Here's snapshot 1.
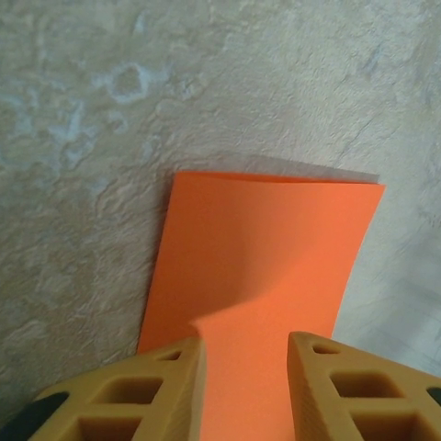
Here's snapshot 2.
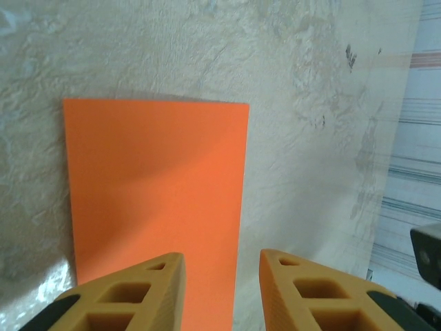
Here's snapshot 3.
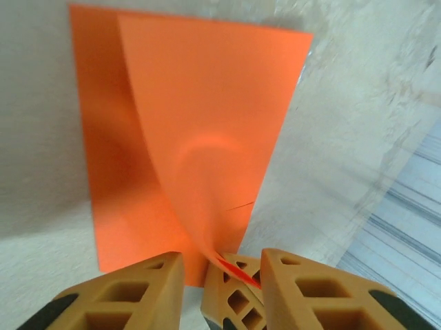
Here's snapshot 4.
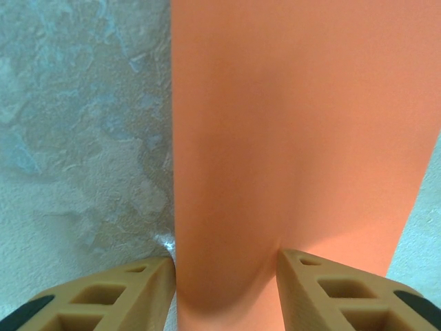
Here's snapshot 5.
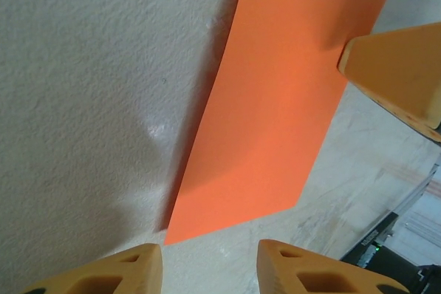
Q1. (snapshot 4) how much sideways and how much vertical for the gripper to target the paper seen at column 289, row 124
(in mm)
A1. right 19 millimetres and up 49 millimetres

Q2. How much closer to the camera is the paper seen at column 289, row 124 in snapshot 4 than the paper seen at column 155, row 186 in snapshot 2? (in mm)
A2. 39 millimetres

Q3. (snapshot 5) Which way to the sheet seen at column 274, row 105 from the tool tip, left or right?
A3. right

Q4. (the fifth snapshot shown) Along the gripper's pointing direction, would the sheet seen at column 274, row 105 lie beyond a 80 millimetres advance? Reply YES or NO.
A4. NO

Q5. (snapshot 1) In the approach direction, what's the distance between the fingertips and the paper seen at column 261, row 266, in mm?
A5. 13 millimetres

